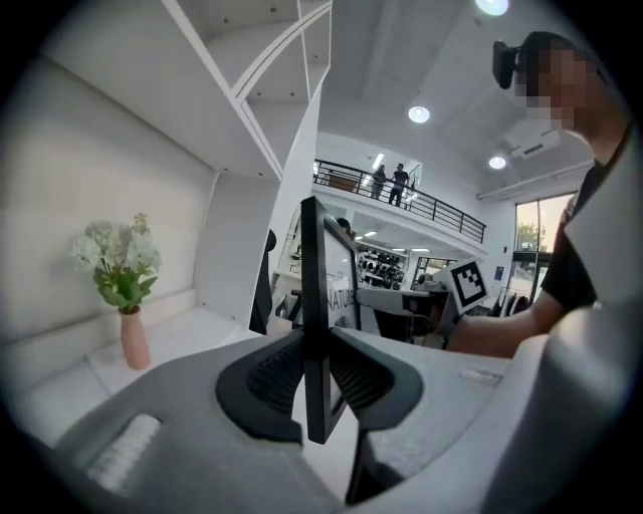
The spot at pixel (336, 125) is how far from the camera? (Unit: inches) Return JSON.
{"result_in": 150.1}

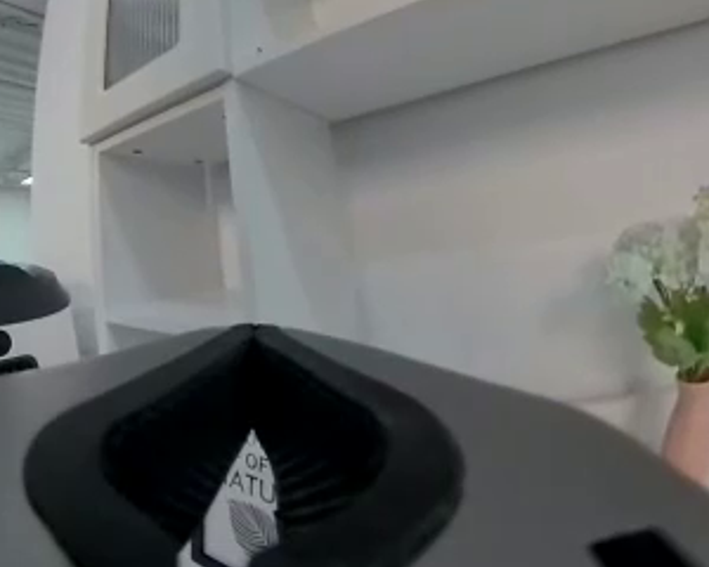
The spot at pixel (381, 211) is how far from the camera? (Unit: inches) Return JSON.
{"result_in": 20.8}

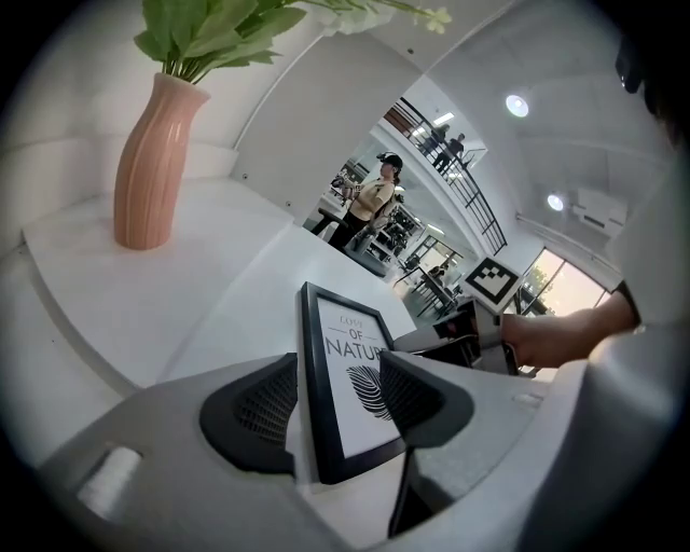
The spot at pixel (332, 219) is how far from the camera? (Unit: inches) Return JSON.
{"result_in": 43.3}

